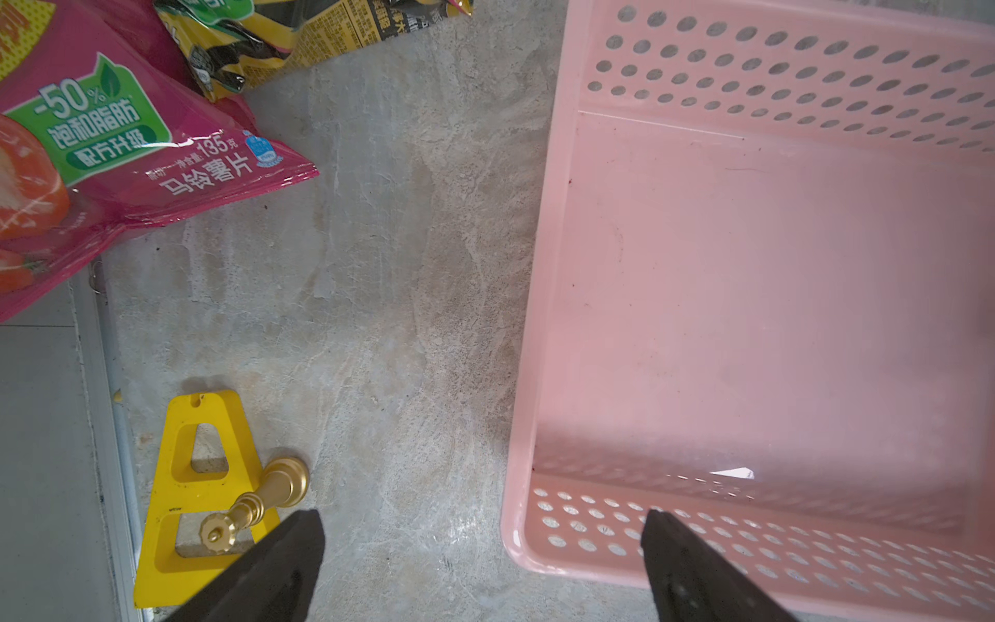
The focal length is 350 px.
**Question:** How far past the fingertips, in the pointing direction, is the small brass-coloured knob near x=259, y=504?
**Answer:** The small brass-coloured knob near x=259, y=504 is 2.7in ahead.

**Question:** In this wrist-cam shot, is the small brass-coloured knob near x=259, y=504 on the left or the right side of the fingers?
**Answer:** Left, judging by the image.

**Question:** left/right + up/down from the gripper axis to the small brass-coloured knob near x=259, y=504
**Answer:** It's 5.0in left and 3.3in down in the gripper's frame.

